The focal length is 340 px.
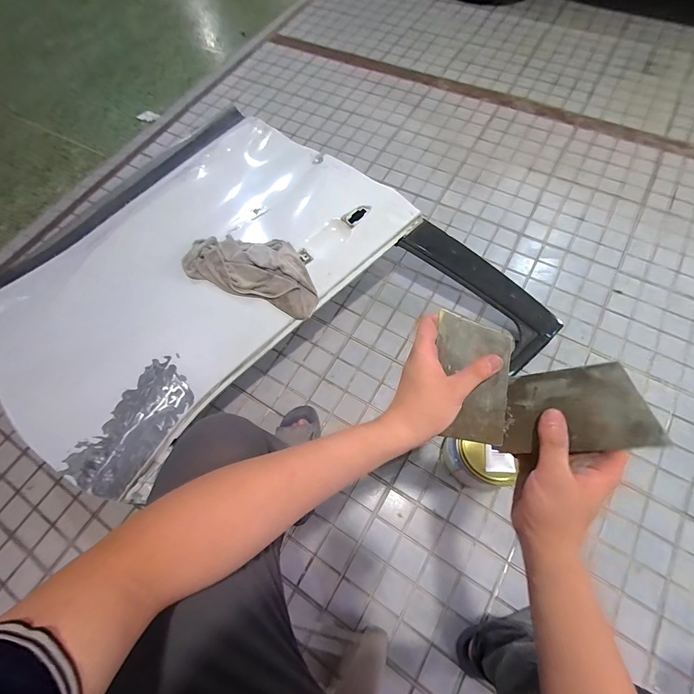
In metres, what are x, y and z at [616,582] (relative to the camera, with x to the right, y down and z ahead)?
(0.609, 0.531, 0.776)

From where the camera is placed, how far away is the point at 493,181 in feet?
4.31

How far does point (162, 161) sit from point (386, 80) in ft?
3.71

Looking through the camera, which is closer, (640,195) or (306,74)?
(640,195)

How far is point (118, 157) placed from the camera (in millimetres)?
1528

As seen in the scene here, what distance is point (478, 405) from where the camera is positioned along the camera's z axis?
36.3cm

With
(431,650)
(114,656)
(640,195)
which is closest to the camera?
(114,656)

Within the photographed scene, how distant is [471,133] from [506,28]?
91.9cm

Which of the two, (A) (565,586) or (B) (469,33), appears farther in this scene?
(B) (469,33)

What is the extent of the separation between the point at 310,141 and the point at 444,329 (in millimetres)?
1414

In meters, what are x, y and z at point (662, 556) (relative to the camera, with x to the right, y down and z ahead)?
(0.732, 0.486, 0.798)

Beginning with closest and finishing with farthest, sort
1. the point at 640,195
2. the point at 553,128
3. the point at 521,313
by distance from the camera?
the point at 521,313
the point at 640,195
the point at 553,128

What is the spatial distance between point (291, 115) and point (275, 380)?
1.26m

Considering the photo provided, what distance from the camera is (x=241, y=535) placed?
29.8 centimetres

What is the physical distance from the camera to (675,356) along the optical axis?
981mm

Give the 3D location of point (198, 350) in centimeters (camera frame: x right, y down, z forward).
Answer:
(-38.2, 0.9, 88.2)

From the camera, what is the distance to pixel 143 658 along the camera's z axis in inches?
13.47

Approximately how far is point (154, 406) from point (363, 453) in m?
0.75

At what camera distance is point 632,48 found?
65.09 inches

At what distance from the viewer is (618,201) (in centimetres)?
125.5

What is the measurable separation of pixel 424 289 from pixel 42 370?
123.9 cm

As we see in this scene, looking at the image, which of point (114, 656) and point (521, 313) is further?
point (521, 313)

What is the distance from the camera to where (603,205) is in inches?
49.10
